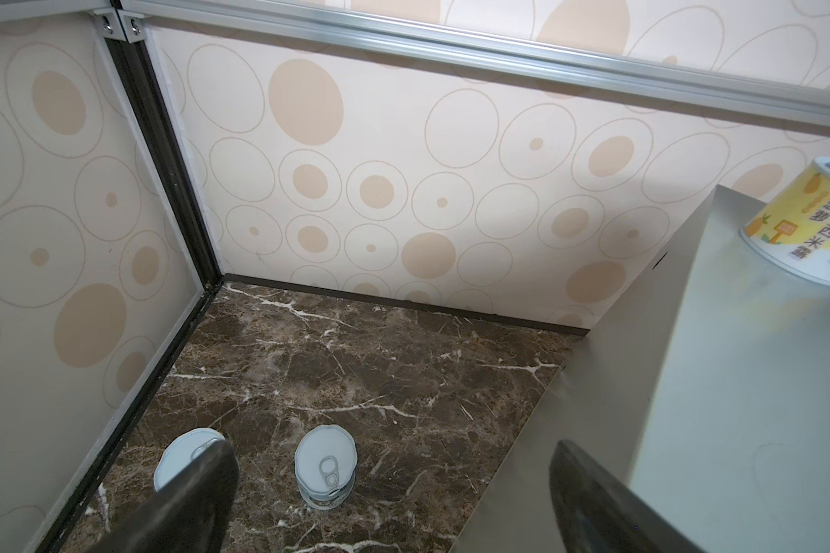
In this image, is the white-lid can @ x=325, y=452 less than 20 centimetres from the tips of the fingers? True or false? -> false
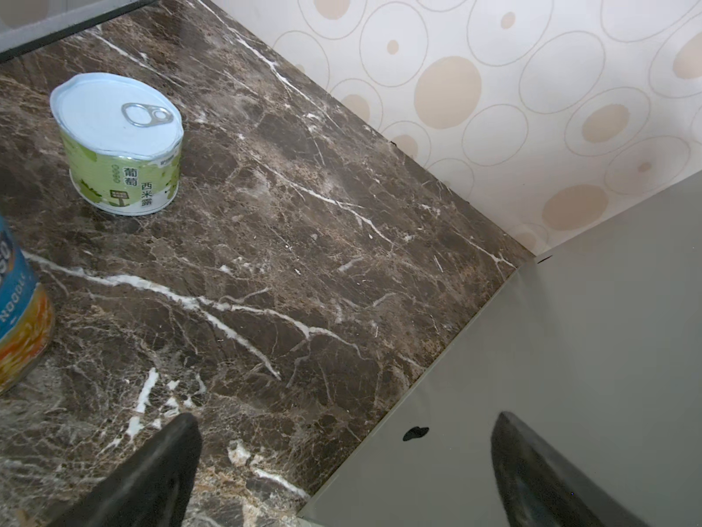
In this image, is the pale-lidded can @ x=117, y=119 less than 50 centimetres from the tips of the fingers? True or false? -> true
